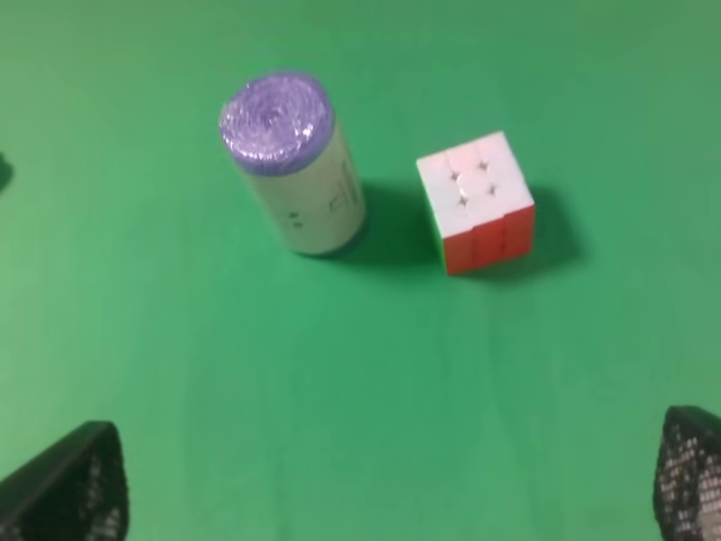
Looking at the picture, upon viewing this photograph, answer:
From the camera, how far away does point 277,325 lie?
0.45 m

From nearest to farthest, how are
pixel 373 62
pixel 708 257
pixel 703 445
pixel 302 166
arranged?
pixel 703 445, pixel 302 166, pixel 708 257, pixel 373 62

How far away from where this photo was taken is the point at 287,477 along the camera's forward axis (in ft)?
1.33

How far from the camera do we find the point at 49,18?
61.7 centimetres

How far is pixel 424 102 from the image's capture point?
0.51m

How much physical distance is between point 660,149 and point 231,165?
30.4 cm

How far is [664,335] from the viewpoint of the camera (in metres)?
0.41

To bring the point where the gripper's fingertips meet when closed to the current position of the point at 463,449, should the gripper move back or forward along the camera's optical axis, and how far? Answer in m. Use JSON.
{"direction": "forward", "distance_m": 0.276}

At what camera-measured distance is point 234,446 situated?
418 millimetres

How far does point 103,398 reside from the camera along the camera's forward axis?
0.45 m

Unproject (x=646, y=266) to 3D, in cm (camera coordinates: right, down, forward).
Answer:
(18.0, -0.5, 42.8)

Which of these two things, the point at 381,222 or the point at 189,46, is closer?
the point at 381,222

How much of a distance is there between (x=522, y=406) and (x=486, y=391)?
0.073 ft

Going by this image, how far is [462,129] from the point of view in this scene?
49.5 cm

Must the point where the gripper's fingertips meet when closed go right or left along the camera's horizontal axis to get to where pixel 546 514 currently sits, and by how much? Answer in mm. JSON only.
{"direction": "right", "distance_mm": 99}

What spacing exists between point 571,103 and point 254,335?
278 millimetres

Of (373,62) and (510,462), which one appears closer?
(510,462)

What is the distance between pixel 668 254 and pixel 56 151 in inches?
18.02

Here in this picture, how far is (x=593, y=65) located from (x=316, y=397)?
0.31 metres

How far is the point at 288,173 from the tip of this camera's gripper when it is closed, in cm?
27.0

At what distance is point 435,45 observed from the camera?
0.53 meters

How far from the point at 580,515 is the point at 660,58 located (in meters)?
0.33

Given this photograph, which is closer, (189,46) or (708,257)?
(708,257)

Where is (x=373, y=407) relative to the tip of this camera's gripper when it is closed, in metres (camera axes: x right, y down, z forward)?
(0.005, 0.050, 0.296)

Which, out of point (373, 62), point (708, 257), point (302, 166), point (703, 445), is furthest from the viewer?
point (373, 62)

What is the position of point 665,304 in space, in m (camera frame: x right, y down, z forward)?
(0.186, 0.018, 0.415)

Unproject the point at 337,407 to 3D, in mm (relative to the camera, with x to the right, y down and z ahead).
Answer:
(-13, 82, 419)
